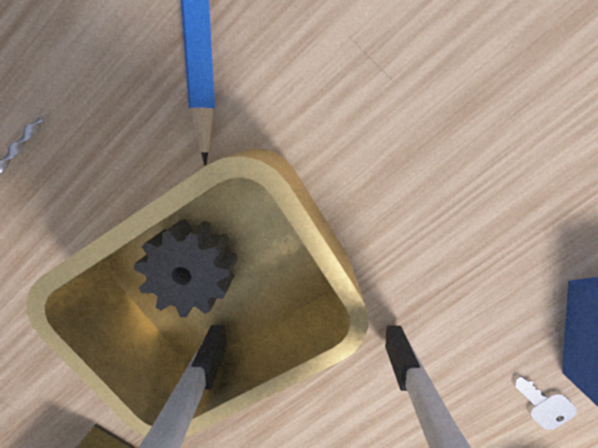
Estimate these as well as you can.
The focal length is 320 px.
Query: Depth check: which is nearer the camera, the tray @ x=256, y=311 or the gear @ x=192, y=258?
Result: The gear.
Query: Depth check: which is nearer the camera, the key @ x=546, y=404 or point x=271, y=61?
Result: Point x=271, y=61.
Query: Depth check: which is nearer the camera, point x=204, y=40 or point x=469, y=412?
Result: Point x=204, y=40.
Query: Depth check: which is nearer the camera, point x=492, y=389 or the pencil @ x=199, y=68?
Result: The pencil @ x=199, y=68.
Query: From where this photo was taken, how far away is point x=234, y=192 (inches)?
Result: Roughly 5.1 inches.
